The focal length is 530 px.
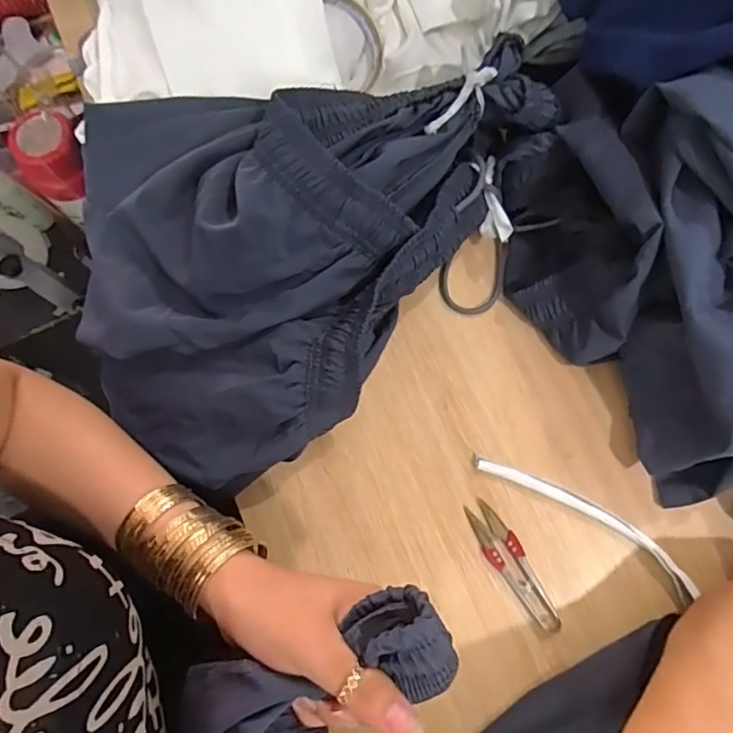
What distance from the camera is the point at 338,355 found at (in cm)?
35.4

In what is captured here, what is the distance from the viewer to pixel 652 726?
0.944 feet

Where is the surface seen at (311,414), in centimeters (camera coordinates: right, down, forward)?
(-3.9, 3.4, 37.4)

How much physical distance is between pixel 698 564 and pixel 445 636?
0.27 meters

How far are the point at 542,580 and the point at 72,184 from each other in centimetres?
73.7

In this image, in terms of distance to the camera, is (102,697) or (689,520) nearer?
(102,697)

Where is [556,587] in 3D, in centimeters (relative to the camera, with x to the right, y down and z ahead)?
(14.3, 16.6, 39.5)

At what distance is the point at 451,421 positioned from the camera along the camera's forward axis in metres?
0.42

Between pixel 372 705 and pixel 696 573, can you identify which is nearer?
pixel 372 705

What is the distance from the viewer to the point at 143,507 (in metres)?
0.30

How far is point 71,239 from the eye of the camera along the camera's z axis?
2.734ft

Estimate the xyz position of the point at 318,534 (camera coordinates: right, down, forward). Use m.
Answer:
(-0.037, 0.130, 0.406)

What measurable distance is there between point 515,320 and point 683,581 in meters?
0.23

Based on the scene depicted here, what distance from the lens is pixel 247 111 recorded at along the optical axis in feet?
1.25

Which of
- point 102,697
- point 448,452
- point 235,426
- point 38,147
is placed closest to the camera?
point 102,697

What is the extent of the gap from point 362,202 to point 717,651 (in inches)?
14.15

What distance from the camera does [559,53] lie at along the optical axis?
45.4cm

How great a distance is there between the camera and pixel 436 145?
37.4cm

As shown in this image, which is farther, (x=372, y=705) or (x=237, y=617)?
(x=237, y=617)

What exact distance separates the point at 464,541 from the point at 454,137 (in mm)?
300

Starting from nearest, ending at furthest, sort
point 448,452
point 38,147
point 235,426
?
point 235,426, point 448,452, point 38,147

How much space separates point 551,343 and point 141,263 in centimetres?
32.6

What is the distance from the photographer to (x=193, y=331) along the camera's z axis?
37.8 centimetres
